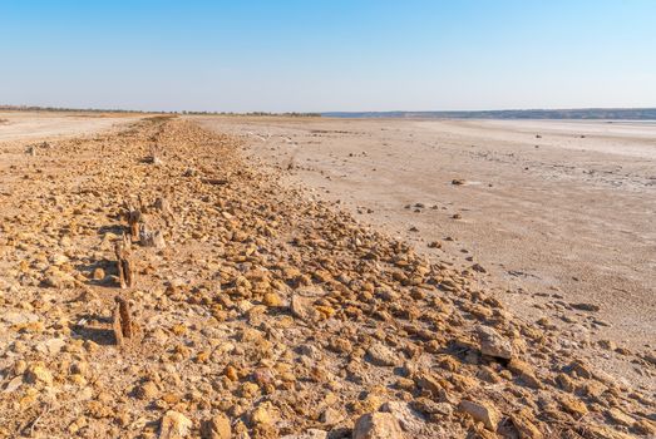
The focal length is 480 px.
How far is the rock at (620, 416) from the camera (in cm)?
302.7
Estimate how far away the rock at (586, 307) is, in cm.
489.8
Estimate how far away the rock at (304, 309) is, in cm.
420.3
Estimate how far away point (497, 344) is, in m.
3.631
